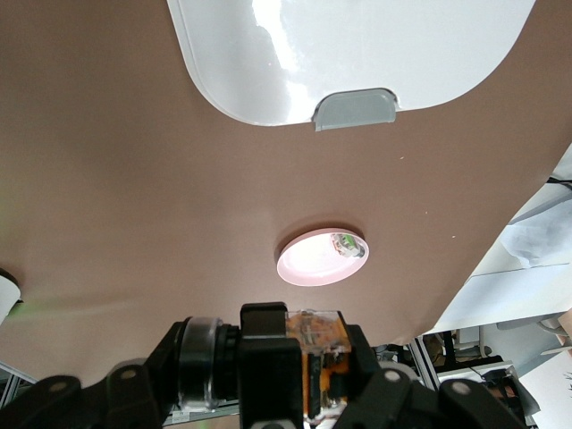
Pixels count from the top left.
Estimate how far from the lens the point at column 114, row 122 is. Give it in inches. It's about 16.0 in away.
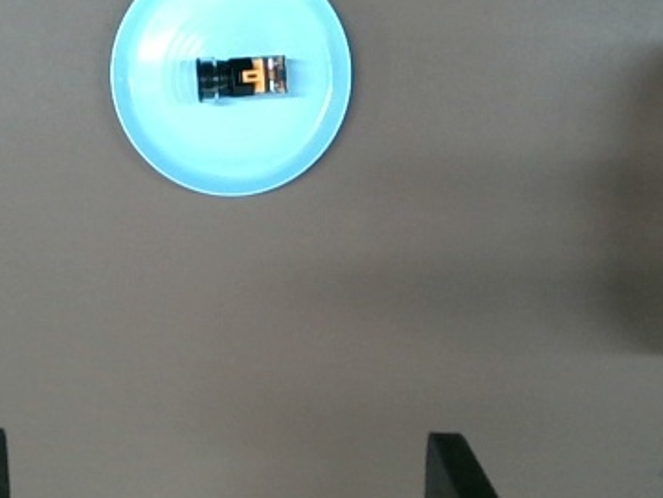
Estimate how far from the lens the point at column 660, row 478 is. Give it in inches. It's about 25.9 in away.
